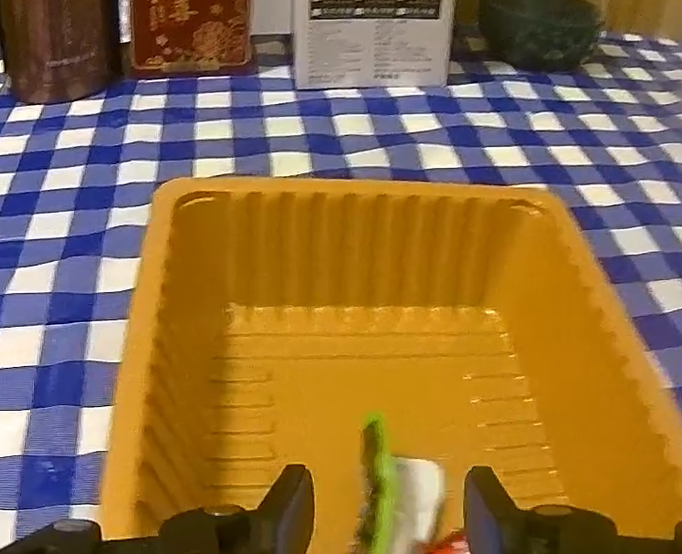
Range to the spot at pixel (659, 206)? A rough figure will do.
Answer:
Roughly 47cm.
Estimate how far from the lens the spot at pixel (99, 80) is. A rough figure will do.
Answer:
Roughly 55cm.
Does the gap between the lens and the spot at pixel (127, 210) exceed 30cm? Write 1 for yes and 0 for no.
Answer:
1
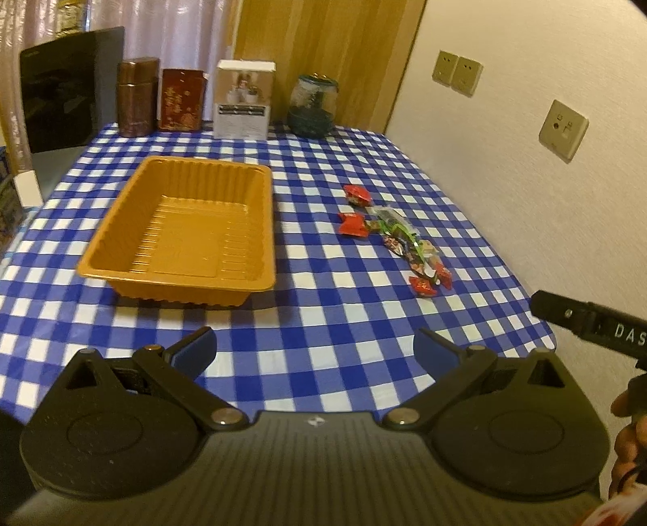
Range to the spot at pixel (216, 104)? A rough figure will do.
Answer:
Roughly 61cm.
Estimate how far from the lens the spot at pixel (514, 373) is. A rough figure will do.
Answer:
Roughly 7cm.
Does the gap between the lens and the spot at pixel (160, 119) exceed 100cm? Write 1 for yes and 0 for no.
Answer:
0
